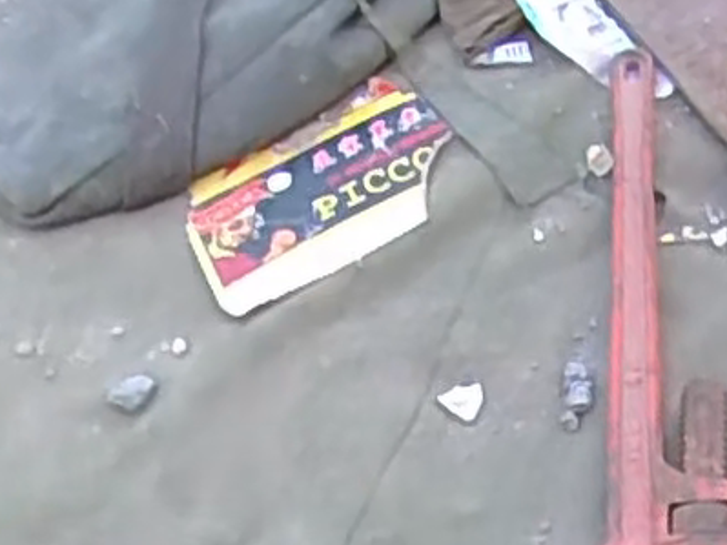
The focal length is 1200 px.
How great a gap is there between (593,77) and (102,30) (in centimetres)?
32.1

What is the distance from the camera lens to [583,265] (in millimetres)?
685

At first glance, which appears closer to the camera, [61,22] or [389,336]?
[389,336]

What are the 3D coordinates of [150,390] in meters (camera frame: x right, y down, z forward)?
(-0.112, 0.064, 0.709)

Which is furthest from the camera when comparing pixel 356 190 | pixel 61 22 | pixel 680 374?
pixel 61 22

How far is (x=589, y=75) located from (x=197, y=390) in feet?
0.983

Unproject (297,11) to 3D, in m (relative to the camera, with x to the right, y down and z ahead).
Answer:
(-0.039, -0.164, 0.778)

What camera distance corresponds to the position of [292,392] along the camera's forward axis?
70.7 cm

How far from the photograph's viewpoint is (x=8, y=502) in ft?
2.285

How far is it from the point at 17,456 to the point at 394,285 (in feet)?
0.711

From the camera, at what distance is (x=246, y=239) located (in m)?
0.749

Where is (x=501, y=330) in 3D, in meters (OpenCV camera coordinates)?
(0.078, 0.033, 0.678)

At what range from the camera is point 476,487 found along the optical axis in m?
0.642

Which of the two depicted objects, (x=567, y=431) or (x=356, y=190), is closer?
(x=567, y=431)

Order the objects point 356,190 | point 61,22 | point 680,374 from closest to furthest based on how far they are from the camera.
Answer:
point 680,374, point 356,190, point 61,22

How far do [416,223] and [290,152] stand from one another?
0.346 feet

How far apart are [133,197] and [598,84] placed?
291 millimetres

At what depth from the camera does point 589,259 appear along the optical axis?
685 mm

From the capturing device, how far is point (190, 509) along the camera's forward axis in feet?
2.190

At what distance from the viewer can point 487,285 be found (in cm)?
69.2

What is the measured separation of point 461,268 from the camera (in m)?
0.701

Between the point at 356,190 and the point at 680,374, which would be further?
the point at 356,190

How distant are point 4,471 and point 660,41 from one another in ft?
1.459
